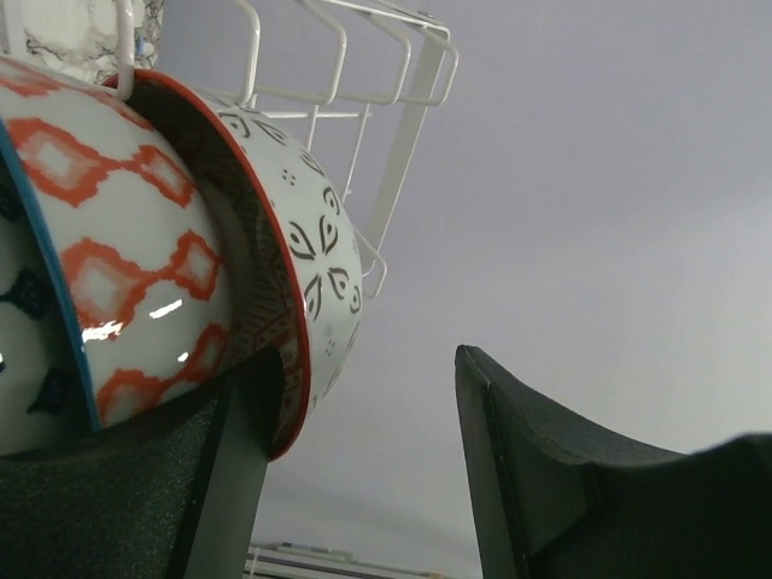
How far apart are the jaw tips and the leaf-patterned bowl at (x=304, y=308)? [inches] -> approximately 1.7 in
